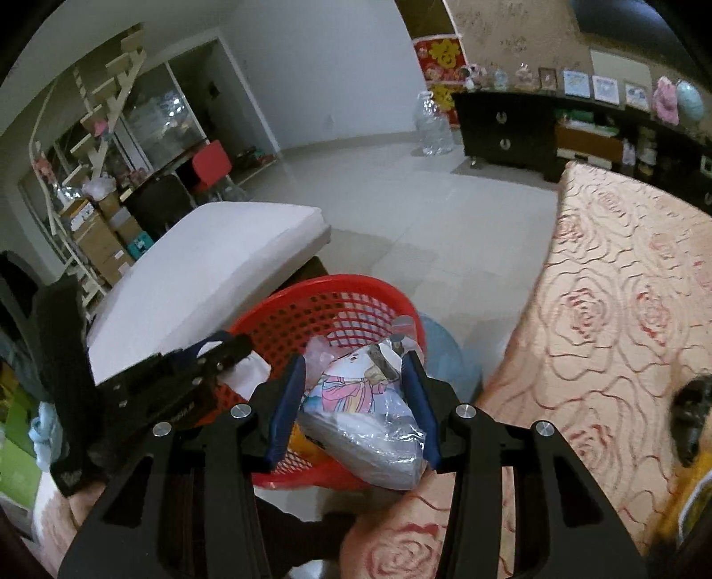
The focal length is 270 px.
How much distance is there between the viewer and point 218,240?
22.24 inches

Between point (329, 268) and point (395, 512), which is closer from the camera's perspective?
point (395, 512)

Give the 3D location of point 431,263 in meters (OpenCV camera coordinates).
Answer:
(0.273, -0.103, 0.928)

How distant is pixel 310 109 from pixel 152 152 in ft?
6.287

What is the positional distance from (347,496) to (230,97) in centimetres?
441.3

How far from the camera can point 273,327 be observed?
29.9 cm

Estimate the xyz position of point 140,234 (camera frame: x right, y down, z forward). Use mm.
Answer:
(-1785, -498, 1754)

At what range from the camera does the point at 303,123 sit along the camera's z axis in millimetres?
2605

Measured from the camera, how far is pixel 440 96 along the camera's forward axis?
1.436 m

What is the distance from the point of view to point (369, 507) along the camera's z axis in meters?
0.416

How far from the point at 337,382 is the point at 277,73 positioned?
10.719ft

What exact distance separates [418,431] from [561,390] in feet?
0.595

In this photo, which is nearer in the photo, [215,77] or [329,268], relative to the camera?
[329,268]

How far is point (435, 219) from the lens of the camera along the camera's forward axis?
110.3cm

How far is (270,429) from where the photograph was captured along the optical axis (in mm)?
70

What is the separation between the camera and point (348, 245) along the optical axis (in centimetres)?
119.6
